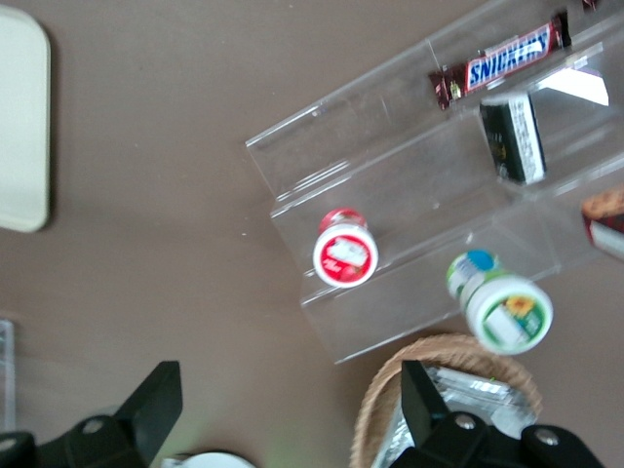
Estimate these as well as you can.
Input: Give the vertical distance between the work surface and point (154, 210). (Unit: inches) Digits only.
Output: 0.0
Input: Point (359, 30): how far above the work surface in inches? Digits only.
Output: 0.0
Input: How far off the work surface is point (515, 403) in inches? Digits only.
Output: 2.8
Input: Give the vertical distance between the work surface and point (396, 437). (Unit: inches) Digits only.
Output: 2.8
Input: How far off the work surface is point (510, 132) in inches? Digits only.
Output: 5.5
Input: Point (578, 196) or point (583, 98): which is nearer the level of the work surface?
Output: point (583, 98)
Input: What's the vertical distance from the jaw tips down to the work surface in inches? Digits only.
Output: 13.4
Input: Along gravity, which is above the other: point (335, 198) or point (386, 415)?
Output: point (335, 198)
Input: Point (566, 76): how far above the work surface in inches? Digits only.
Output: 0.9
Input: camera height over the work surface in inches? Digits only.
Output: 18.6
